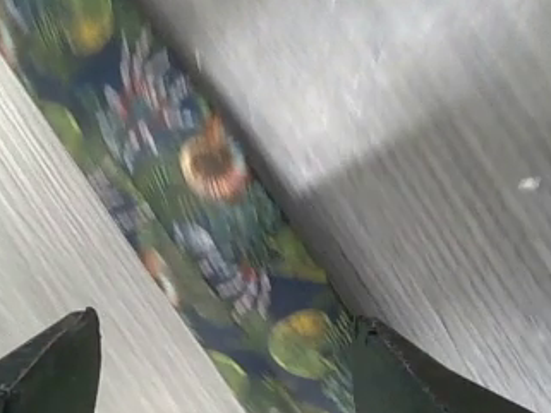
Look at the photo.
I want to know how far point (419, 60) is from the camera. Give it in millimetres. 166 mm
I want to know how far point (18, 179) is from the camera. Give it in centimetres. 22.8 cm
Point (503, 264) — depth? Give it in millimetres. 171 mm
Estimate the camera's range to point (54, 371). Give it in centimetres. 10.9 cm
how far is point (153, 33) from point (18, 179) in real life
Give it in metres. 0.076 m
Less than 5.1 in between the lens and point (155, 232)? no
